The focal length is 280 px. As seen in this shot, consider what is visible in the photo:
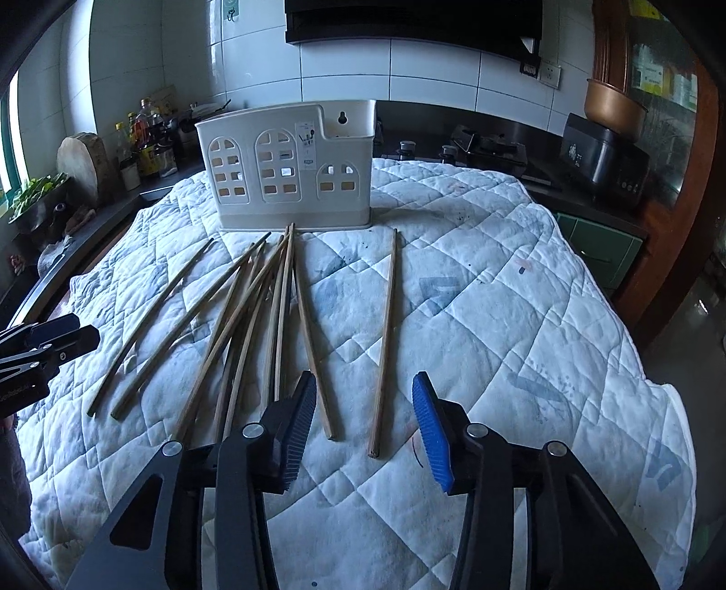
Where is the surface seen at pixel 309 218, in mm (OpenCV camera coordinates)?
(-58, -100, 293)

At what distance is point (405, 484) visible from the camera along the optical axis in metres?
0.129

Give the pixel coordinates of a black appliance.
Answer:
[603, 164]

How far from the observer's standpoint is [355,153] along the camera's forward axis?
0.244 m

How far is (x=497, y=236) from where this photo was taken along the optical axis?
0.994ft

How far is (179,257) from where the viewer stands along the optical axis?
27.3 cm

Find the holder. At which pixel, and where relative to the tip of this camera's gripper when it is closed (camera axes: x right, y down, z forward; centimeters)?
(290, 167), offset (-7.2, -17.9, 12.0)

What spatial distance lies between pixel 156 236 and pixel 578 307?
1.784 feet

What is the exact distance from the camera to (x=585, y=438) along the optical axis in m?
0.133

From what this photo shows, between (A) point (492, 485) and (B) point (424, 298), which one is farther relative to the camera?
(B) point (424, 298)

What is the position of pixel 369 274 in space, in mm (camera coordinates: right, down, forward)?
(7, -31, 250)

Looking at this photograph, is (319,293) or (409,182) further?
(409,182)

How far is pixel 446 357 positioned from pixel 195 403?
0.173m

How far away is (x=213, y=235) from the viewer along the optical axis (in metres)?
0.308

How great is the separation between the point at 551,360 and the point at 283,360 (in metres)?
0.202

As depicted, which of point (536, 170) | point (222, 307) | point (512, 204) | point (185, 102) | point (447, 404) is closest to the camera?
point (447, 404)

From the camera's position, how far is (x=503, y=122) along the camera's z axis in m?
0.775

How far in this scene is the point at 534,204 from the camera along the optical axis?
0.380 m

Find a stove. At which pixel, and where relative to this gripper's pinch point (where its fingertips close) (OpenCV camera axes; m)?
(490, 150), offset (0.371, -0.495, 0.521)

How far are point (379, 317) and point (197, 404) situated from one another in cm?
14.7
